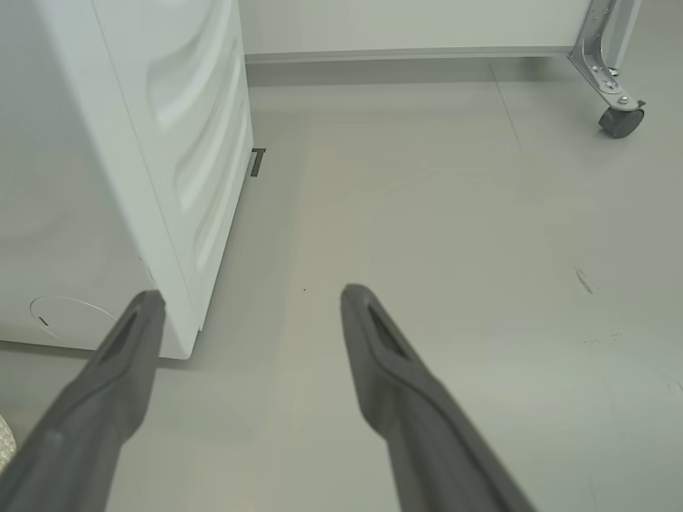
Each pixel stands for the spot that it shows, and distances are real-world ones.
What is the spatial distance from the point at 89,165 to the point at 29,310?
9.48 inches

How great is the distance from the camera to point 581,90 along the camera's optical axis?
898 mm

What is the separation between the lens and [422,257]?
24.38 inches

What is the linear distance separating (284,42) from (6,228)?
0.613 m

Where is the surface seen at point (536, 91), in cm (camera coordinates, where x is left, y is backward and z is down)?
(-35.5, -89.2, -30.3)

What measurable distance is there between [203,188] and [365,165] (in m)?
0.341

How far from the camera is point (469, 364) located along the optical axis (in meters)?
0.522

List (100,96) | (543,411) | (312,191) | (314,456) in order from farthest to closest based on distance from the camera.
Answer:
1. (312,191)
2. (543,411)
3. (314,456)
4. (100,96)

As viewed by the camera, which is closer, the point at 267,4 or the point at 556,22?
the point at 267,4

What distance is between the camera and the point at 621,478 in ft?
1.500

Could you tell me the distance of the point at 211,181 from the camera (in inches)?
19.21

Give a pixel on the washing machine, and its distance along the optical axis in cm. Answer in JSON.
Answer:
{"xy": [37, 146], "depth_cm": 24.9}

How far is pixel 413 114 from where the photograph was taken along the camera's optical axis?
833 mm

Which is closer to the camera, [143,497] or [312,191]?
[143,497]

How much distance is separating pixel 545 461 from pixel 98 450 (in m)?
0.483

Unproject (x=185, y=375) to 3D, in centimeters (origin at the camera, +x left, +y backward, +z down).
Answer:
(17.5, -48.8, 13.7)

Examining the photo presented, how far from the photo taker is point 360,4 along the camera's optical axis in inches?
29.66

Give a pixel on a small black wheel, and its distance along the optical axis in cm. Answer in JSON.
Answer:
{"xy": [621, 118], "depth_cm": 78.2}

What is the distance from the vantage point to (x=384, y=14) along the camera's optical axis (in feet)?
2.536
